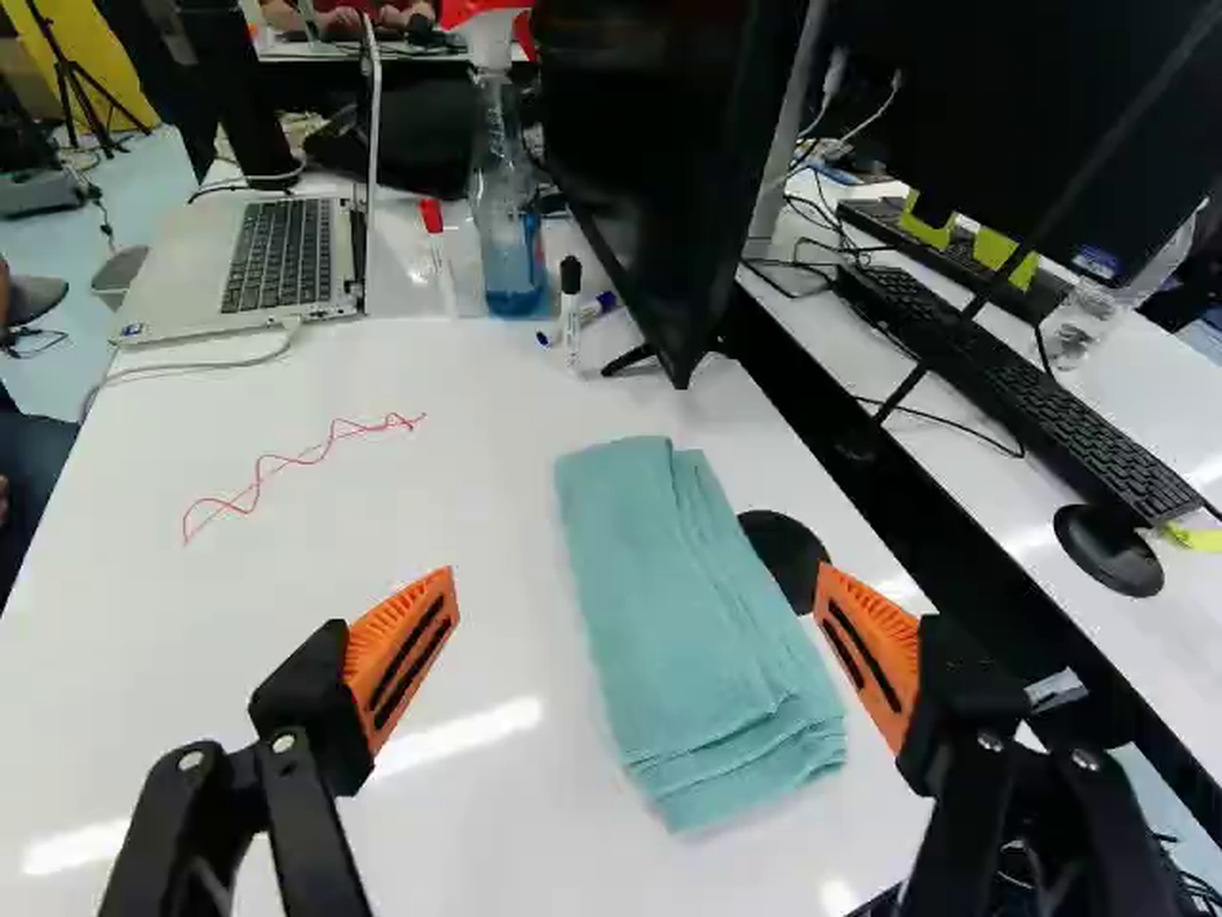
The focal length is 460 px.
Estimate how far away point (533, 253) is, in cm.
48.1
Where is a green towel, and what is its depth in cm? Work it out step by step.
Location: (692, 631)
Edge pixels: (605, 443), (763, 803)
Span in the image = sqrt((763 - 605)^2 + (803 - 443)^2) = 393 px
Actual span ≈ 25.0 cm
Distance from the camera = focal length * actual span / span in the image = 460 * 25.0 / 393 = 29.3 cm
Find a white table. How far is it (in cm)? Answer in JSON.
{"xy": [468, 411], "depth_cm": 42.1}
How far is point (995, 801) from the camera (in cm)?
9.1
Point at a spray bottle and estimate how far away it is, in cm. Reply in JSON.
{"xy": [508, 220], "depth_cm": 44.7}
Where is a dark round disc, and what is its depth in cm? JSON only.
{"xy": [781, 549], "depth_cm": 35.6}
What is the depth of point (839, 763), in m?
0.263
